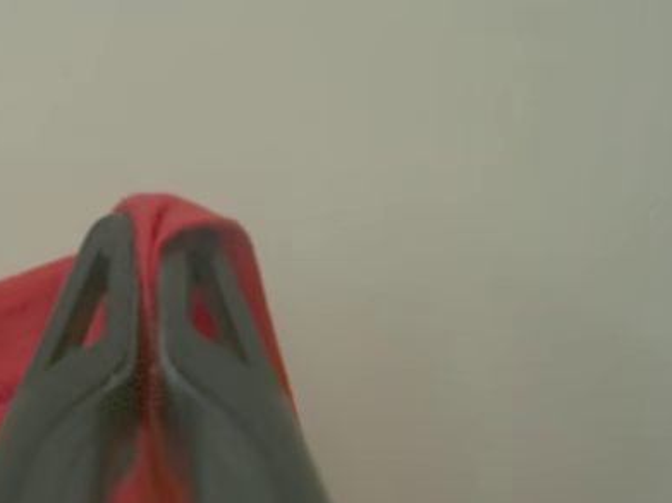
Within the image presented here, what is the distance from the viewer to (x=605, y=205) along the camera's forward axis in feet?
0.73

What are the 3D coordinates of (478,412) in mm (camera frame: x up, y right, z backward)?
(-43, 37, -237)

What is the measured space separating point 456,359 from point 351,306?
31 millimetres

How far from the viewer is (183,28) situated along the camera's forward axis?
225 millimetres

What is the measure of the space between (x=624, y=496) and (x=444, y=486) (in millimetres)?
47

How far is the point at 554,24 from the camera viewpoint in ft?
0.70

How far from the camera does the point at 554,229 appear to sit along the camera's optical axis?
8.82 inches

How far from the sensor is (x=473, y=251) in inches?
8.92

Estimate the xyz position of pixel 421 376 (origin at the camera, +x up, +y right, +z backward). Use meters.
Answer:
(-0.034, 0.022, -0.235)

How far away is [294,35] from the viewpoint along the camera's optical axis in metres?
0.22

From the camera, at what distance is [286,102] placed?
0.22m

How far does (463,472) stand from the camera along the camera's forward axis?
24.2cm

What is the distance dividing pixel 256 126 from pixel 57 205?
6.5cm

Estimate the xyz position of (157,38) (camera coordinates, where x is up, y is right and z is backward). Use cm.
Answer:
(6.0, -5.0, -22.8)

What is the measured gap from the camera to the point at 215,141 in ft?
0.73
